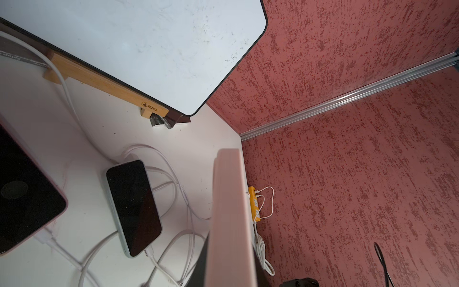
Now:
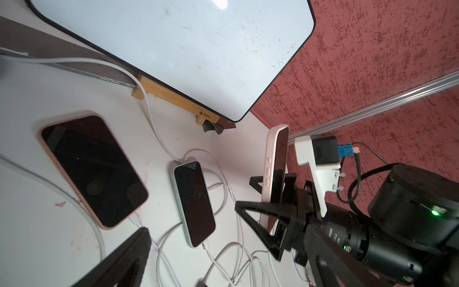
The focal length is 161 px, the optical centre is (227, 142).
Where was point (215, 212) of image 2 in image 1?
[162, 215]
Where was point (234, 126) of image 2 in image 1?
[188, 120]
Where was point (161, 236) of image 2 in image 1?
[88, 252]
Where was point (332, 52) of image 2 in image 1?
[284, 53]
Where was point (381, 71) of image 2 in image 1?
[323, 76]
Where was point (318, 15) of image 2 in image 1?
[271, 15]
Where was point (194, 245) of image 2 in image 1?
[133, 254]
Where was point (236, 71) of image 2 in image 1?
[186, 61]
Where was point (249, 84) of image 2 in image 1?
[202, 77]
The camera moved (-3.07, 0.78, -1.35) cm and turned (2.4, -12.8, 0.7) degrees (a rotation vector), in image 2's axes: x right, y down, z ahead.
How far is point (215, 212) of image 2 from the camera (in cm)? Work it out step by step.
Match in image 1: (162, 215)
Lens distortion: small
Without the rotation = (162, 215) rotated by (-2.4, 12.8, -0.7) degrees = (201, 219)
Disparity in x = 201 - 215 = -14 px
Pixels from centre = 201 - 227 = -26 px
Depth = (focal length · move right - pixels from centre · move ahead) / disparity = (161 · (-3.07) - (-26) · (-1.35)) / (-14) = (-494.27 - 35.1) / (-14) = -529.37 / (-14) = 37.8 cm
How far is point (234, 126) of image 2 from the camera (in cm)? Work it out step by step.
Match in image 1: (188, 120)
Lens distortion: small
Without the rotation = (188, 120) rotated by (-2.4, 12.8, -0.7) degrees = (225, 128)
Disparity in x = 225 - 234 = -9 px, too small to triangulate
Estimated depth ≈ 54.4 cm
